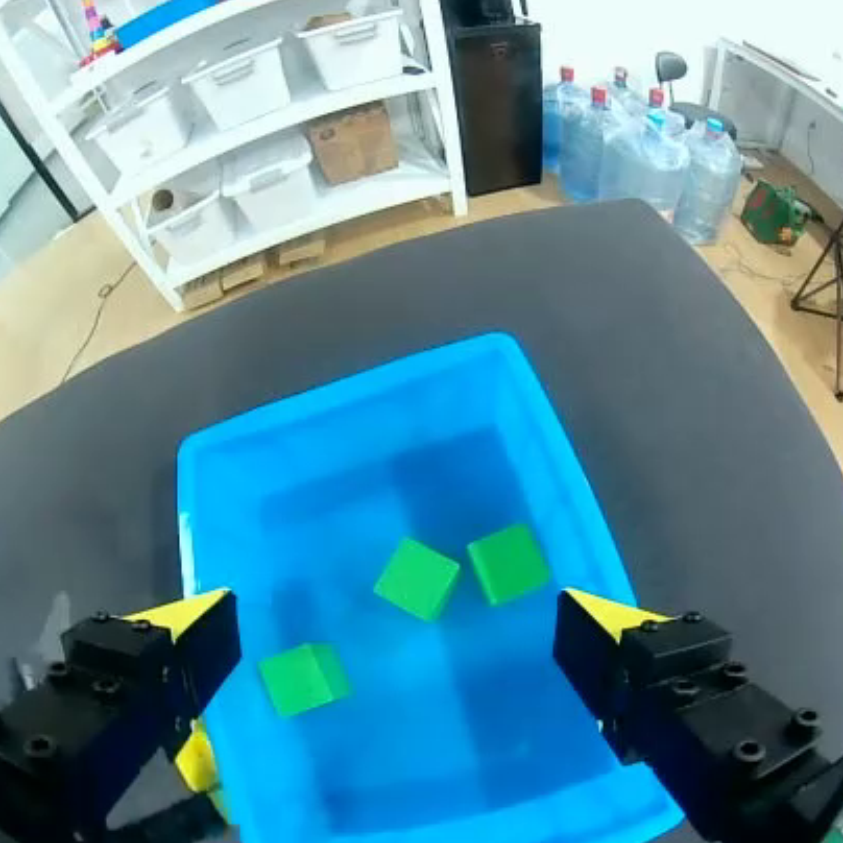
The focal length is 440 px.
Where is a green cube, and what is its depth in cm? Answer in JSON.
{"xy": [420, 576], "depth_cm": 19.0}
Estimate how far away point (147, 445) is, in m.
0.29
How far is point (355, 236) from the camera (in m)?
1.45
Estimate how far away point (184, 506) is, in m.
0.18
